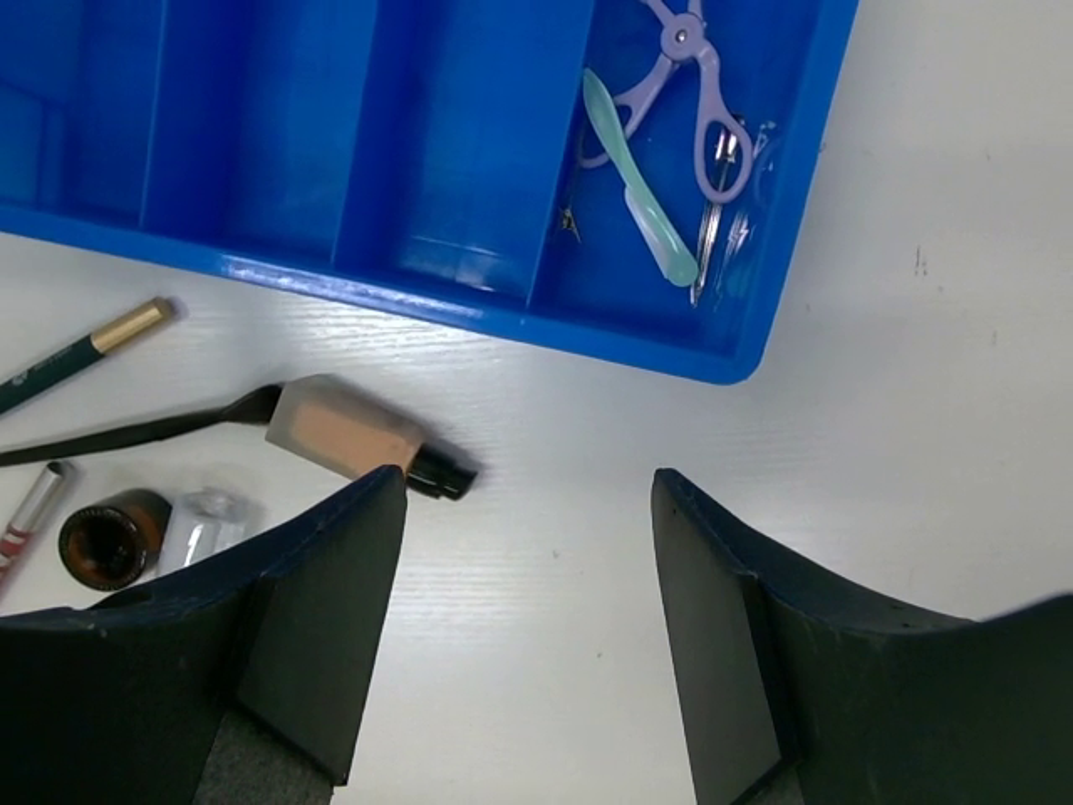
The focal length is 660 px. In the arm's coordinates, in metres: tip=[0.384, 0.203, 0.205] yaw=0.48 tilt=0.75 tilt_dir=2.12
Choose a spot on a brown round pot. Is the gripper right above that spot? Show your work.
Brown round pot: pixel (106, 540)
Spot straight below the gripper: (567, 390)
Gap right in the picture ≈ -0.230 m
Gap up in the picture ≈ -0.074 m
Picture right, in the arm's axes = (cos(yaw), sin(yaw)) = (cos(0.48), sin(0.48)) = (0.887, 0.462)
Picture up, in the arm's axes = (-sin(yaw), cos(yaw)) = (-0.462, 0.887)
Move = gap right * picture right + gap up * picture up = -0.230 * (0.887, 0.462) + (-0.074) * (-0.462, 0.887) = (-0.170, -0.172) m
Target = tip + move = (0.384, 0.203) + (-0.170, -0.172) = (0.214, 0.031) m
Length of the move = sqrt((-0.170)^2 + (-0.172)^2) = 0.242 m
Lined up (within 0.02 m)? 0.242 >= 0.02, so no
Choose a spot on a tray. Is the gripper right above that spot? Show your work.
Tray: pixel (253, 277)
Spot straight below the gripper: (567, 390)
Gap right in the picture ≈ -0.114 m
Gap up in the picture ≈ 0.052 m
Picture right, in the arm's axes = (cos(yaw), sin(yaw)) = (cos(0.48), sin(0.48)) = (0.887, 0.462)
Picture up, in the arm's axes = (-sin(yaw), cos(yaw)) = (-0.462, 0.887)
Move = gap right * picture right + gap up * picture up = -0.114 * (0.887, 0.462) + 0.052 * (-0.462, 0.887) = (-0.125, -0.007) m
Target = tip + move = (0.384, 0.203) + (-0.125, -0.007) = (0.259, 0.196) m
Length of the move = sqrt((-0.125)^2 + (-0.007)^2) = 0.125 m
Lined up (within 0.02 m)? 0.125 >= 0.02, so no
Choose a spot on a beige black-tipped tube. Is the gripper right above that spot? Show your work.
Beige black-tipped tube: pixel (344, 430)
Spot straight below the gripper: (567, 390)
Gap right in the picture ≈ -0.104 m
Gap up in the picture ≈ -0.016 m
Picture right, in the arm's axes = (cos(yaw), sin(yaw)) = (cos(0.48), sin(0.48)) = (0.887, 0.462)
Picture up, in the arm's axes = (-sin(yaw), cos(yaw)) = (-0.462, 0.887)
Move = gap right * picture right + gap up * picture up = -0.104 * (0.887, 0.462) + (-0.016) * (-0.462, 0.887) = (-0.085, -0.062) m
Target = tip + move = (0.384, 0.203) + (-0.085, -0.062) = (0.299, 0.141) m
Length of the move = sqrt((-0.085)^2 + (-0.062)^2) = 0.105 m
Lined up (within 0.02 m)? 0.105 >= 0.02, so no
